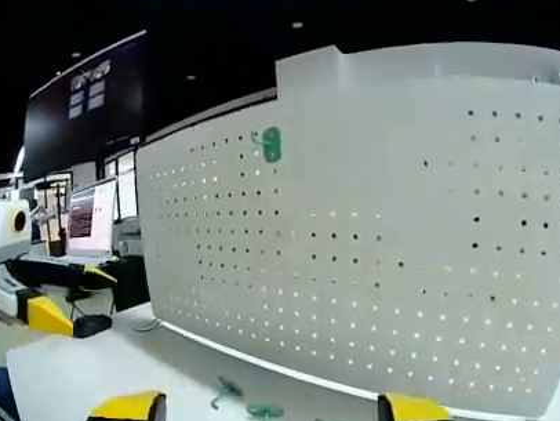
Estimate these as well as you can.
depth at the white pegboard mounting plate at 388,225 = 29 centimetres
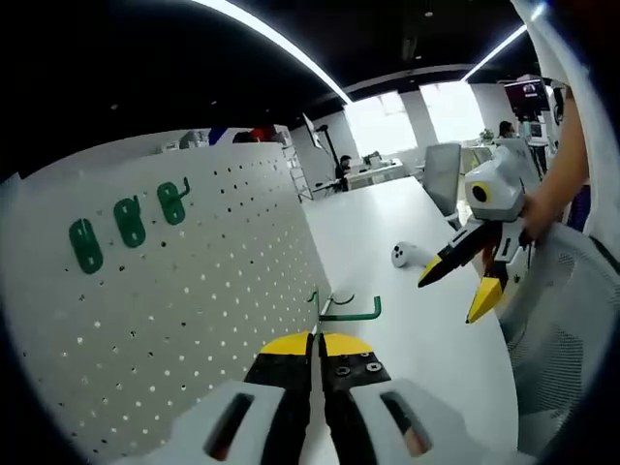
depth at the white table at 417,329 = 30 centimetres
